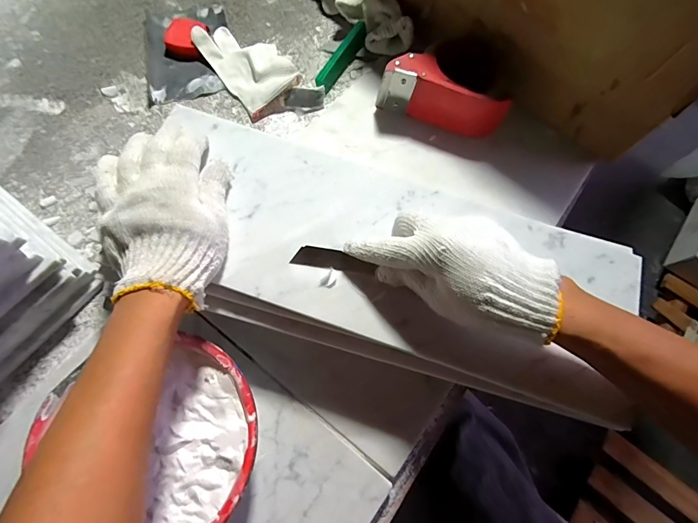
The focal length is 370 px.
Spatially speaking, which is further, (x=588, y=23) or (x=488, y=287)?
(x=588, y=23)

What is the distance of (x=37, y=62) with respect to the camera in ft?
1.567

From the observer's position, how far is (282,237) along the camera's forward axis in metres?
0.314

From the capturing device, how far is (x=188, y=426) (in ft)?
0.972

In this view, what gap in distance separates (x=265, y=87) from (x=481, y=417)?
19.34 inches

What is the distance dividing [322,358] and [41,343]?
0.898 feet

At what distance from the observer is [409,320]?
0.297 metres

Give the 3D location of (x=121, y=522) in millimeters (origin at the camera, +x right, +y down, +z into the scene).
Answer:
(-106, 122, 171)

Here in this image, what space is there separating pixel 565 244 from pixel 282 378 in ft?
0.947

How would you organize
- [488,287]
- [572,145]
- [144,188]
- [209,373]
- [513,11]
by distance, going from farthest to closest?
[572,145] > [513,11] > [209,373] > [144,188] > [488,287]

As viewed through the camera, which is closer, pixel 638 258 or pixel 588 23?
pixel 638 258

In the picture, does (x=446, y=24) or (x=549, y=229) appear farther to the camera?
(x=446, y=24)

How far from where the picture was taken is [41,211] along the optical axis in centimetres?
40.3

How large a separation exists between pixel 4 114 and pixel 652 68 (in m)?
0.723

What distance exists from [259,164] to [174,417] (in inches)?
8.99

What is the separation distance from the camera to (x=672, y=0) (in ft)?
1.013

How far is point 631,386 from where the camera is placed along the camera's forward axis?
246mm

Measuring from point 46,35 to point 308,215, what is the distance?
48.8cm

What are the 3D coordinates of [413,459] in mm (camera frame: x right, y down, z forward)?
(61, 187, 344)

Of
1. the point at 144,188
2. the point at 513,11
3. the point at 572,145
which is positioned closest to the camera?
the point at 144,188

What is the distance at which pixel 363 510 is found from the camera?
316 mm

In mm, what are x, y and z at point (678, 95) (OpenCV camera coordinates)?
(323, -163, 358)

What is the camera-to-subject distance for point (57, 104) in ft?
1.504
